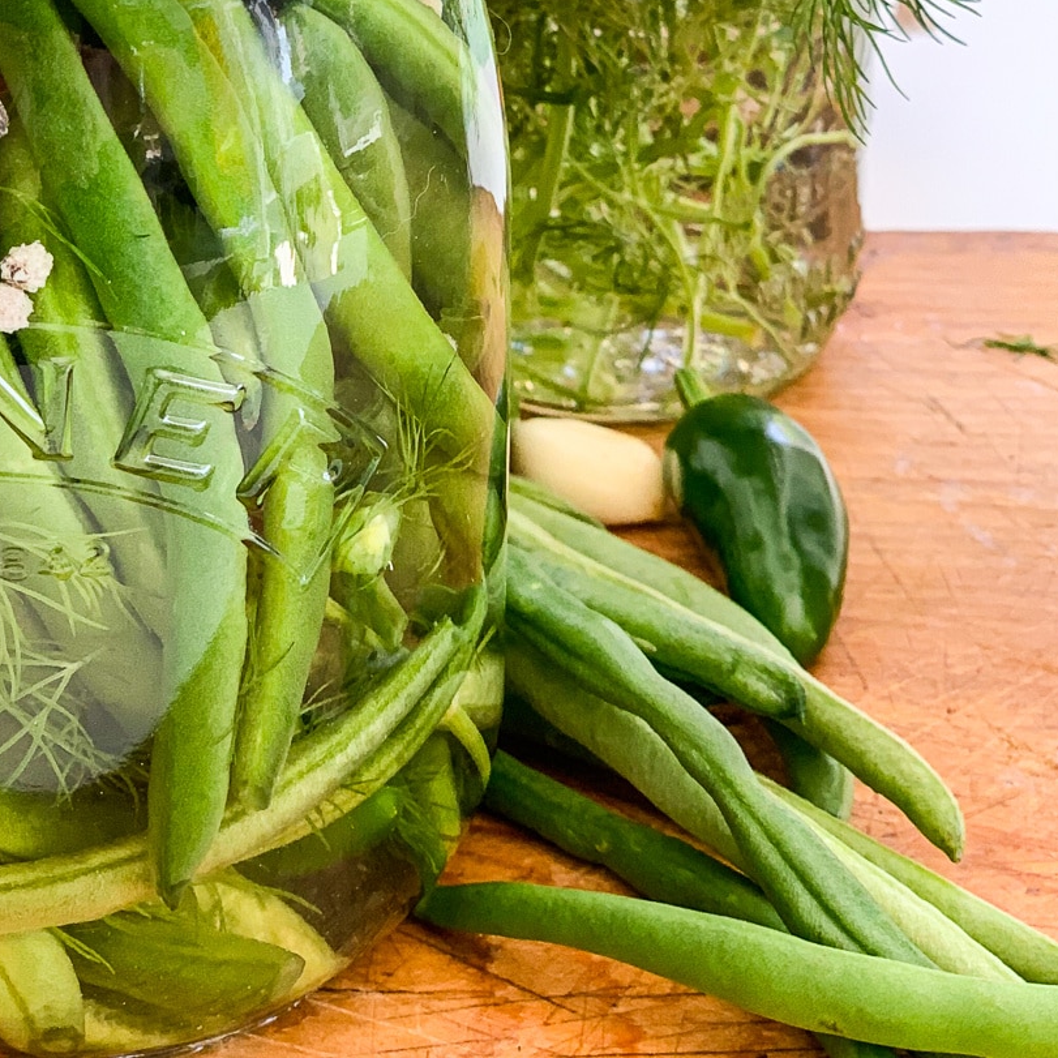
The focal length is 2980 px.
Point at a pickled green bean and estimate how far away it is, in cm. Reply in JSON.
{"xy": [171, 316], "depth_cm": 33.3}
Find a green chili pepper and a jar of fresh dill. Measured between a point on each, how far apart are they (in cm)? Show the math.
Green chili pepper: pixel (763, 510), depth: about 43.6 cm
Jar of fresh dill: pixel (656, 121), depth: about 47.3 cm
Difference across the image: about 6.0 cm
Depth difference = 47.3 - 43.6 = 3.7 cm
Straight-line distance = sqrt(difference across the image^2 + depth difference^2) = sqrt(6.0^2 + 3.7^2) = 7.0 cm
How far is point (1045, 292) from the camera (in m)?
0.529
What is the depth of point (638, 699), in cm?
38.7
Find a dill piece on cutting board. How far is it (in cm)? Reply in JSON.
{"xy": [1033, 348], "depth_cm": 51.0}
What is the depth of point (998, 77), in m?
0.637
